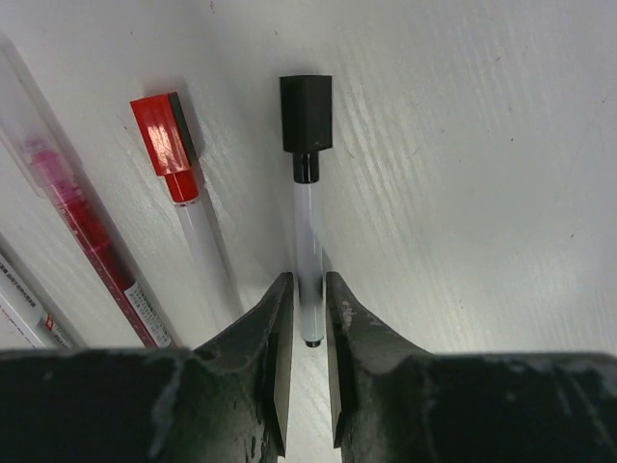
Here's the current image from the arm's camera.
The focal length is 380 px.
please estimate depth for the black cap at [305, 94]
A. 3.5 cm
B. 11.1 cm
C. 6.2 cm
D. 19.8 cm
B
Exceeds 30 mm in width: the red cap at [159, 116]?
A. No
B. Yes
A
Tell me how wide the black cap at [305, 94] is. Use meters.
0.015 m
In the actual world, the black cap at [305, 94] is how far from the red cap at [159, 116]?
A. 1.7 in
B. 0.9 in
A
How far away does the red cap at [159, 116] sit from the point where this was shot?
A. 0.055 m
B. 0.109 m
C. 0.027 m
B
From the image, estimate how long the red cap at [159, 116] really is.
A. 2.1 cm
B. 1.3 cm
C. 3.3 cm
C
